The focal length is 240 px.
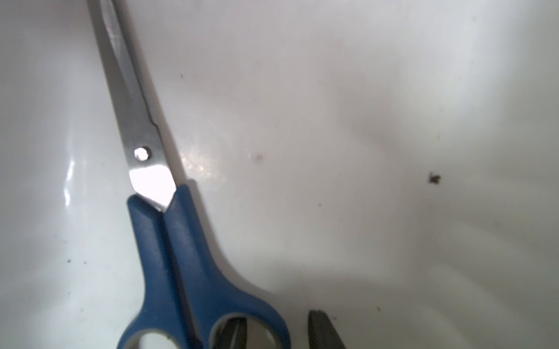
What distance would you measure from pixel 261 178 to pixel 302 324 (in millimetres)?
57

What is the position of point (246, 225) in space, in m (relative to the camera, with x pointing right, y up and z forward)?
(-0.014, -0.019, 0.098)

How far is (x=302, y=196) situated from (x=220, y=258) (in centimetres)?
4.1

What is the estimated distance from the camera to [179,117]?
9.8 cm

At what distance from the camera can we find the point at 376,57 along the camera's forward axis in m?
0.102

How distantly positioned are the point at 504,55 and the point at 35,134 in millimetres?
184

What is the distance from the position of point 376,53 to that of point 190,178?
0.292ft

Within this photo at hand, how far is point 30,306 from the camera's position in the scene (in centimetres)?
8.7

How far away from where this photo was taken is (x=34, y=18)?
0.315 feet

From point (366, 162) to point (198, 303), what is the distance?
84mm

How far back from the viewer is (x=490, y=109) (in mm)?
98

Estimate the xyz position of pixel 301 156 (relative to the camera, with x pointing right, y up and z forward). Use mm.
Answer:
(9, 6, 99)

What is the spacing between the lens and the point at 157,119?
0.098 metres

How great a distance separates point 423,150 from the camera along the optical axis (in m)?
0.099

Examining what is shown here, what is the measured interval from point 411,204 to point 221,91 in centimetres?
8.7

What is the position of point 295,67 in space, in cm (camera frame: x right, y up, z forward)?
(0.6, 4.0, 10.1)

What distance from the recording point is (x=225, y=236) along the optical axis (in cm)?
9.7

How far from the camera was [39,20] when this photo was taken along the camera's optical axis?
0.096 meters
